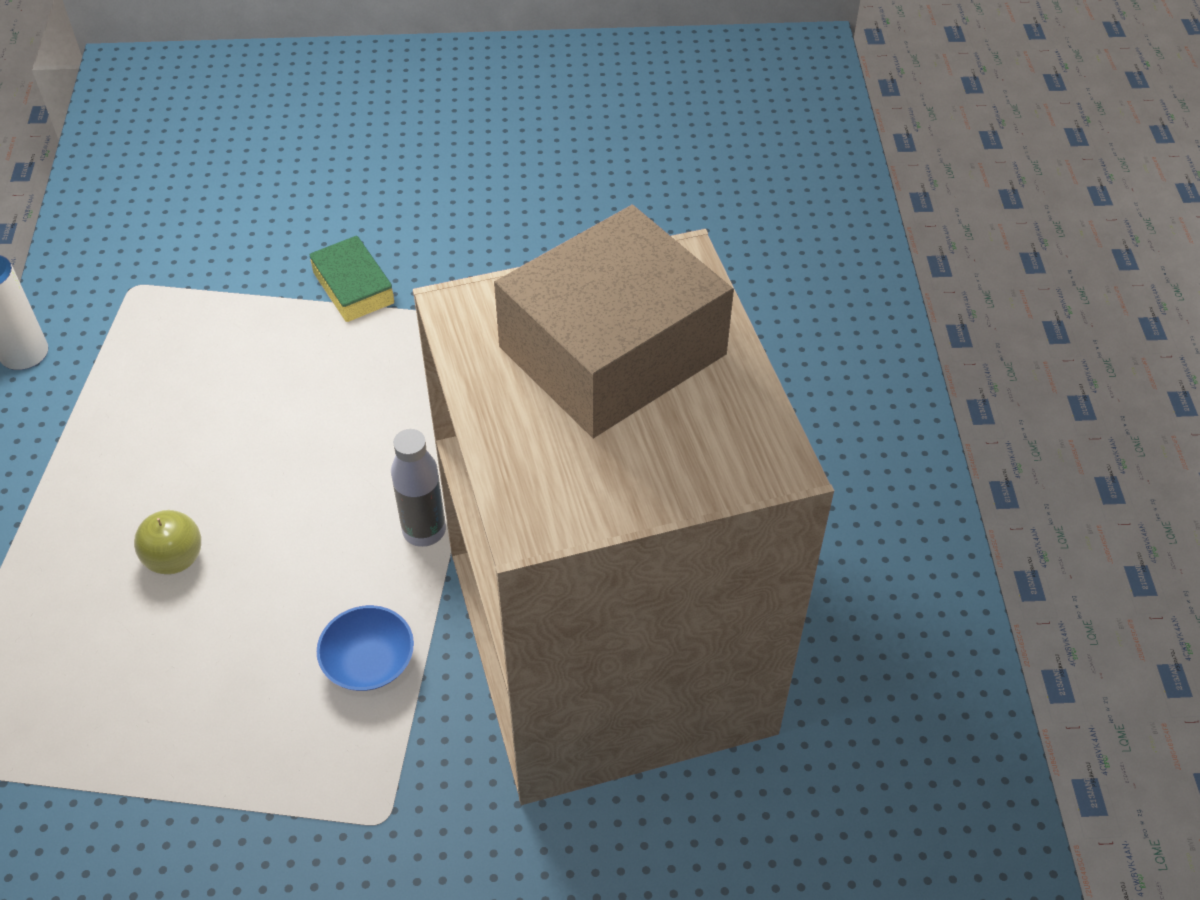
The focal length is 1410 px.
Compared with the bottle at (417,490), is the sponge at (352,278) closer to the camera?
No
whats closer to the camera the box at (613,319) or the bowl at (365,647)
The box
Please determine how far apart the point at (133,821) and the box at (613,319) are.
0.64 metres
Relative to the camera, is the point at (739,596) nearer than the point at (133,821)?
Yes
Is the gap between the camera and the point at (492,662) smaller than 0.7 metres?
No
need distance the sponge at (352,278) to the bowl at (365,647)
0.47 metres
